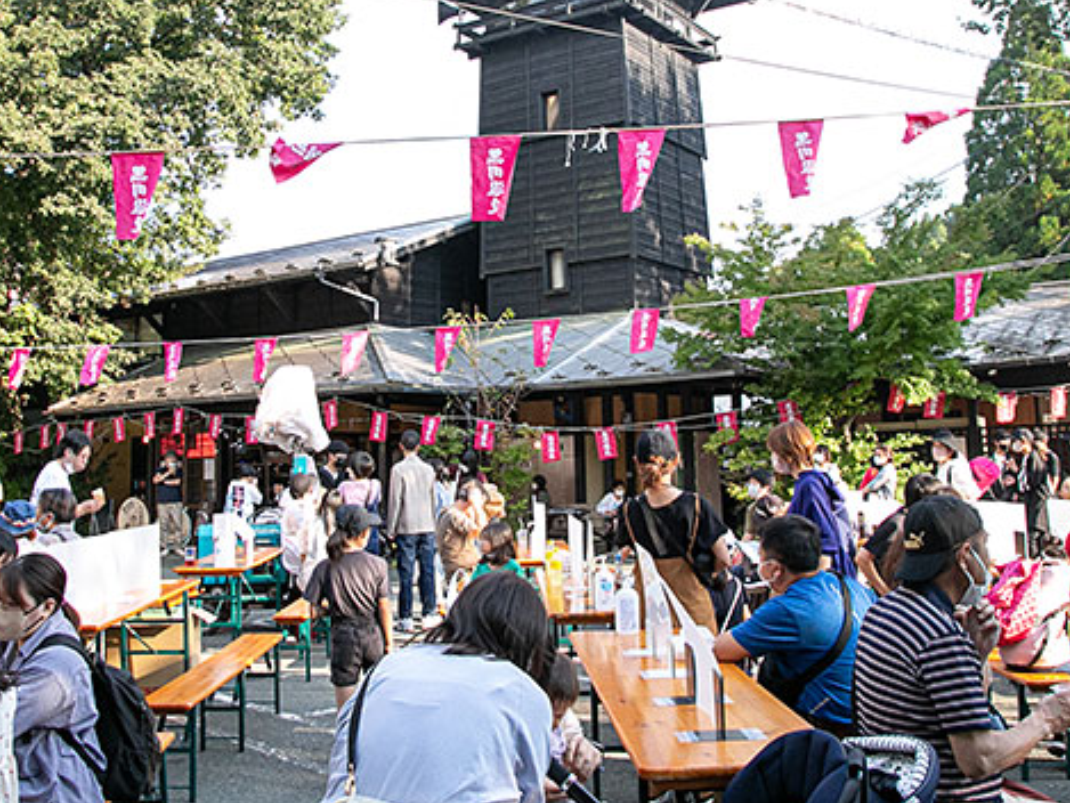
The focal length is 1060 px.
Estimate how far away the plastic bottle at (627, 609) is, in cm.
564.1
